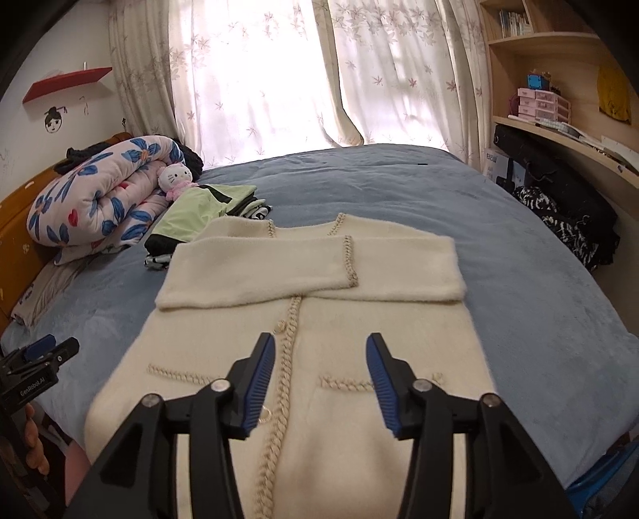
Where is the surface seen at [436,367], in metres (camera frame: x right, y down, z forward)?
(0.137, 0.110, 0.253)

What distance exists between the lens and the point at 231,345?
0.319 meters

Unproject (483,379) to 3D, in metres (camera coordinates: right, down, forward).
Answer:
(0.193, 0.123, 0.223)

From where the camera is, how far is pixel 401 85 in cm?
102.3

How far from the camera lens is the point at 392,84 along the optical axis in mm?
1009

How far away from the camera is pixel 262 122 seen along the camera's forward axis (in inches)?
46.72

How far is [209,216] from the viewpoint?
2.003 ft

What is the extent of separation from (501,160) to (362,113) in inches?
32.16

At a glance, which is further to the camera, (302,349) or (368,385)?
(302,349)

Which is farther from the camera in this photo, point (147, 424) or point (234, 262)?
point (234, 262)

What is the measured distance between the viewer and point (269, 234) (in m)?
0.574

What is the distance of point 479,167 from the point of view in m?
1.140

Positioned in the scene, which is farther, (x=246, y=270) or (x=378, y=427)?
(x=246, y=270)

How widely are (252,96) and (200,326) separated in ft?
4.354

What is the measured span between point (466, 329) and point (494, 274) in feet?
0.533

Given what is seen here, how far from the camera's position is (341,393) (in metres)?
0.245

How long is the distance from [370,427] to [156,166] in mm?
1205

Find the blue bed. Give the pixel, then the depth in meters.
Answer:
(519, 248), 0.410 meters
